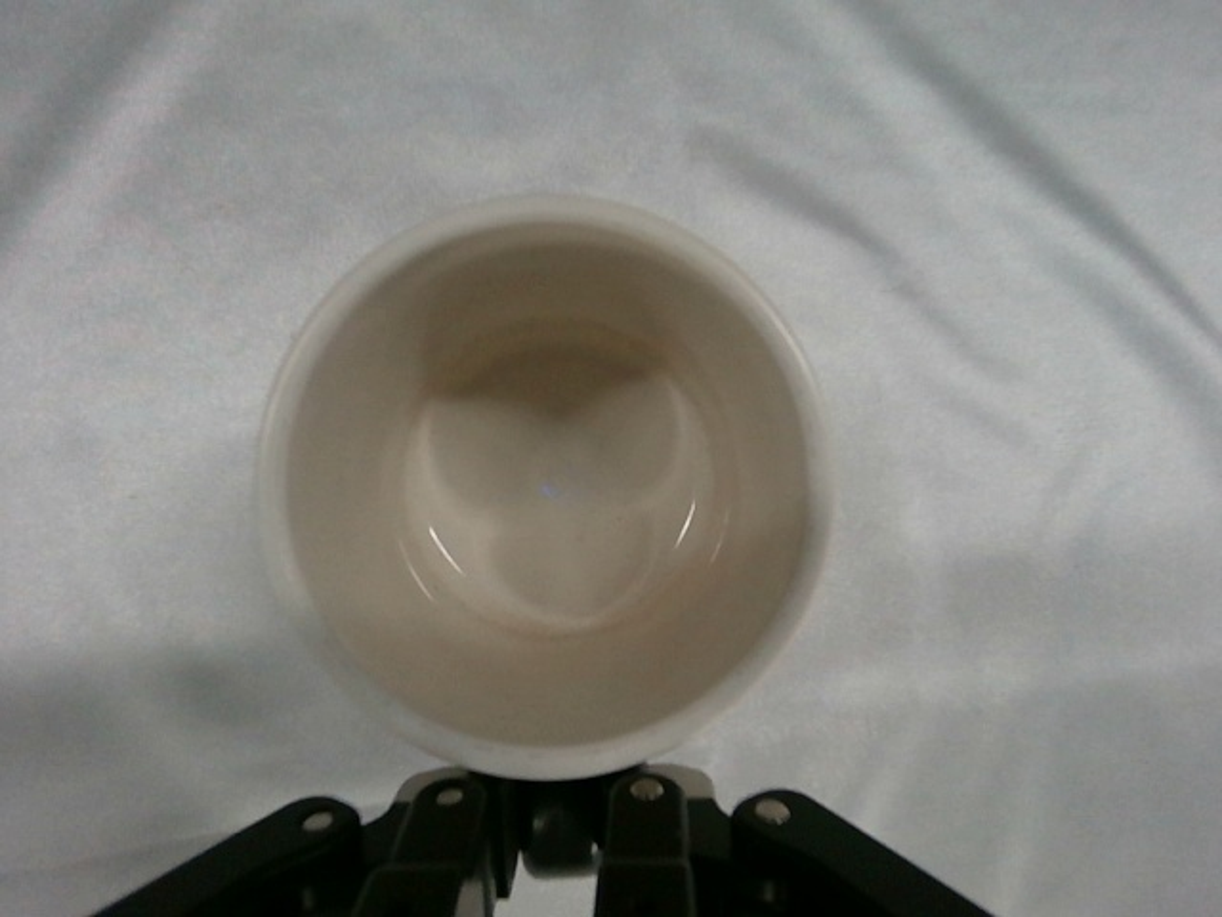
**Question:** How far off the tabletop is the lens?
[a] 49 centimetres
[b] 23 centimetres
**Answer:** b

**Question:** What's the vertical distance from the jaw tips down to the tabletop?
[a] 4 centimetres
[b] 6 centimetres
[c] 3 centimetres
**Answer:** b

